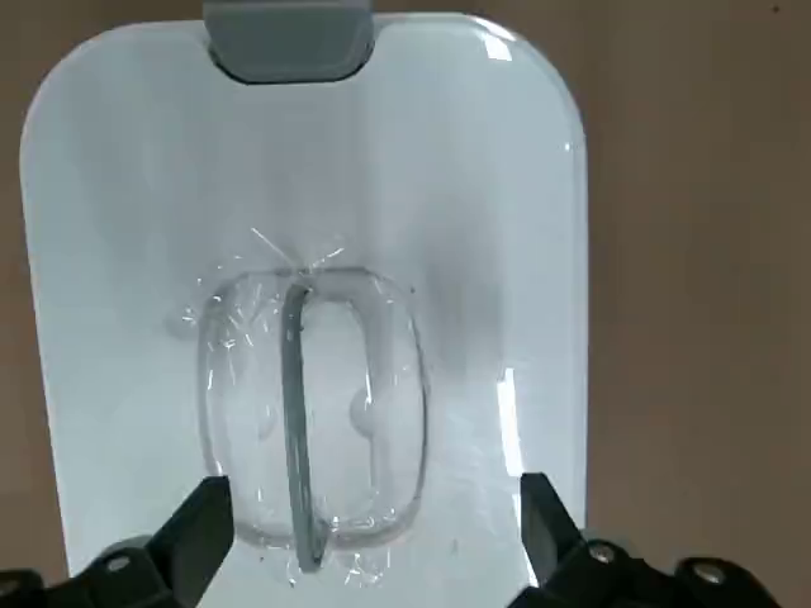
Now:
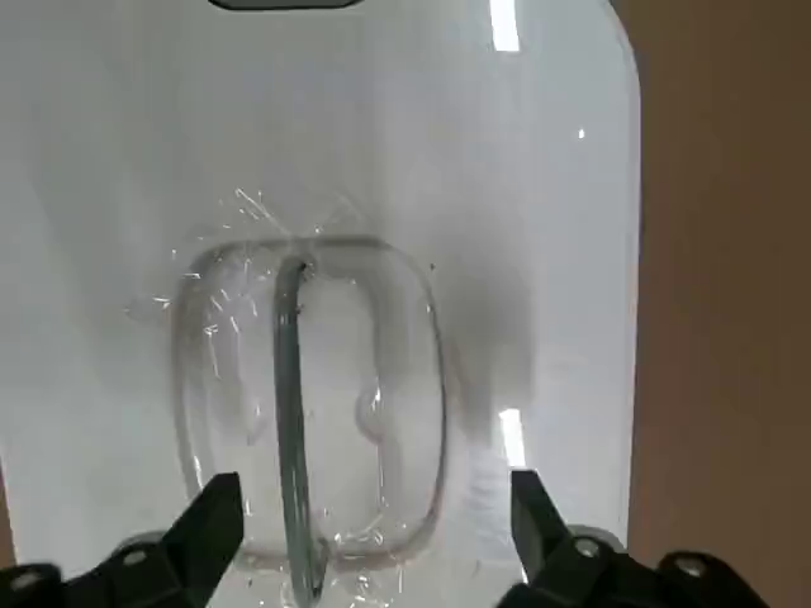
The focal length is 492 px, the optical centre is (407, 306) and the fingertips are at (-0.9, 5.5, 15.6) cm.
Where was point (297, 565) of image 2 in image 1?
[300, 540]
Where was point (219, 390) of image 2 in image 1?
[236, 395]
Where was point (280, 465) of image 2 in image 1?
[286, 458]
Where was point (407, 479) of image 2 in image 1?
[394, 469]
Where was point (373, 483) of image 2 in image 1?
[366, 473]
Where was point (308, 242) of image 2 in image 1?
[310, 271]
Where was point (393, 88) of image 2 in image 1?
[379, 145]
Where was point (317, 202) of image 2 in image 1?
[317, 238]
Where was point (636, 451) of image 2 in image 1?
[590, 444]
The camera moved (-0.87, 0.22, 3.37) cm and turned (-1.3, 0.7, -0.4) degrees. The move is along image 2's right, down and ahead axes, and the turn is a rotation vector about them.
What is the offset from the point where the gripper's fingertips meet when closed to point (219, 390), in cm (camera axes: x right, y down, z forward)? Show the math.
In image 1: (236, 395)
Lens distortion: small
With the camera's turn undone = (236, 395) rotated by (1.3, -0.7, 0.4) degrees = (229, 383)
Shift in x = 229 - 219 = 10 px
Pixels from centre = 229 - 407 = -178 px
Depth = (focal length · move right - pixels from centre · move ahead) / shift = (492 · (-0.87) - (-178) · 3.37) / 10 = (-428.04 - (-599.86)) / 10 = 171.82 / 10 = 17.2 cm
Right of the camera = (x - centre x) · depth / focal length = (219 - 407) · 17.2 / 492 = -6.6 cm
Down from the camera = (y - centre y) · depth / focal length = (390 - 306) · 17.2 / 492 = 2.9 cm
Offset = (right, down, depth) - fingertips = (-6.6, 2.9, 17.2) - (-0.9, 5.5, 15.6) = (-5.7, -2.6, 1.6) cm
If I closed now, would that point be between the fingertips? no
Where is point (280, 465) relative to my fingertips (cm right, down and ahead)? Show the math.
In image 1: (286, 458)
Lens distortion: small
With the camera's turn undone = (286, 458) rotated by (1.3, -0.7, 0.4) degrees = (279, 445)
Shift in y = 445 - 465 = -20 px
Pixels from centre = 445 - 306 = 139 px
Depth = (focal length · move down - pixels from centre · move ahead) / shift = (492 · 0.22 - 139 · 3.37) / (-20) = (108.24 - 468.43) / (-20) = -360.19 / (-20) = 18.0 cm
Right of the camera = (x - centre x) · depth / focal length = (280 - 407) · 18.0 / 492 = -4.6 cm
Down from the camera = (y - centre y) · depth / focal length = (465 - 306) · 18.0 / 492 = 5.8 cm
Offset = (right, down, depth) - fingertips = (-4.6, 5.8, 18.0) - (-0.9, 5.5, 15.6) = (-3.7, 0.3, 2.4) cm
If I closed now, would that point be between the fingertips? no
